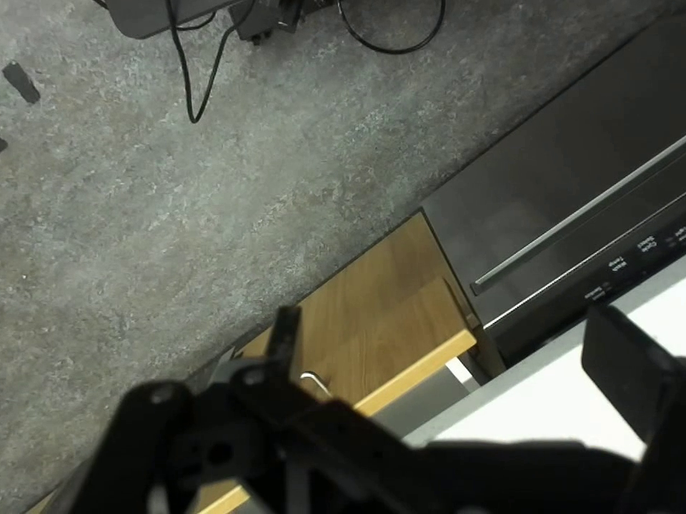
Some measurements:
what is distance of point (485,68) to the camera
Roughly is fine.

Approx. 1.2 m

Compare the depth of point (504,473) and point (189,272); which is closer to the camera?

Point (504,473)

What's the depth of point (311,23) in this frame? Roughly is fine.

Approx. 1.1 m

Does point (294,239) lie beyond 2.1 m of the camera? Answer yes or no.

No

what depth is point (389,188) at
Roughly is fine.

Approx. 1.3 m

